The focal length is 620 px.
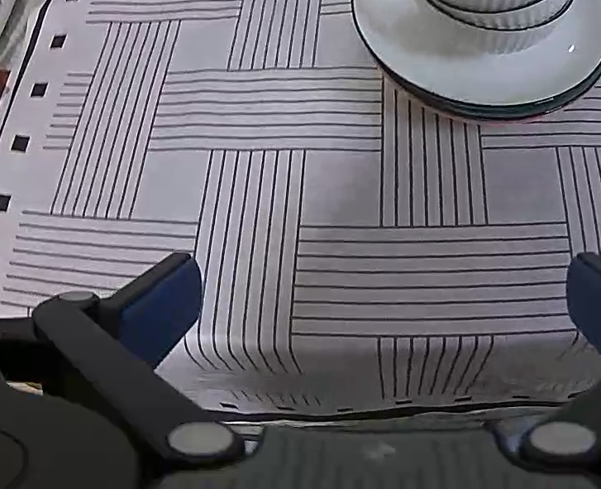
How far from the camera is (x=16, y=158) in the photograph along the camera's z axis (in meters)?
0.479

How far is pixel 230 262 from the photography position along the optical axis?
0.421 m

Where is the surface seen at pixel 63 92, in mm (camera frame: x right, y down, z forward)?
(-209, -123, 500)

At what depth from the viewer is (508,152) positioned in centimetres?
42.2

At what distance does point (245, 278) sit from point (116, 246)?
0.100 metres

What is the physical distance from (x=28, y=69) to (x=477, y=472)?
55.8 cm

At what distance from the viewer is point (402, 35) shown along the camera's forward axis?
41.8 cm

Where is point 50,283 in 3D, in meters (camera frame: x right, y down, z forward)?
(-0.184, 0.035, 0.431)

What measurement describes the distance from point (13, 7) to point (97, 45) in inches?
5.41

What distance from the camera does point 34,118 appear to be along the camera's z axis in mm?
493

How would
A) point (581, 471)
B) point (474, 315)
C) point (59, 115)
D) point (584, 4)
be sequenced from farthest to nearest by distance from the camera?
point (59, 115)
point (584, 4)
point (474, 315)
point (581, 471)

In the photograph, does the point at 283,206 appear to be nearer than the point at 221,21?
Yes

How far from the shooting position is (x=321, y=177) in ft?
1.429

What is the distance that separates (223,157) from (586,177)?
0.264 m

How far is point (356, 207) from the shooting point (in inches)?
16.63

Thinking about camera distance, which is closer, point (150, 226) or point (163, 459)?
point (163, 459)

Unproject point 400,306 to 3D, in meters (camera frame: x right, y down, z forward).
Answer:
(0.063, 0.040, 0.392)

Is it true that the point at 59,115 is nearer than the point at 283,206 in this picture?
No

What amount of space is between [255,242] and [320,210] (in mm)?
50

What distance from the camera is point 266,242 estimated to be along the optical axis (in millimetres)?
423

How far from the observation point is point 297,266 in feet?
1.353

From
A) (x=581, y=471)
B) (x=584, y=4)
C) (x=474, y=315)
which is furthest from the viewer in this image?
(x=584, y=4)

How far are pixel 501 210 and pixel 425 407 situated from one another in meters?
0.172
